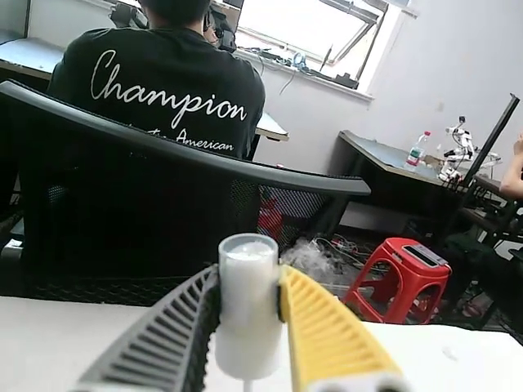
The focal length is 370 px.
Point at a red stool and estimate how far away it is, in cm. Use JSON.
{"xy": [418, 269], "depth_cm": 144.2}
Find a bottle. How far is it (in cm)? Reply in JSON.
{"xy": [417, 154], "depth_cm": 197.9}
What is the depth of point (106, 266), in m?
0.628
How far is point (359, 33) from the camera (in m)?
2.129
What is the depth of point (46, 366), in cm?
35.6
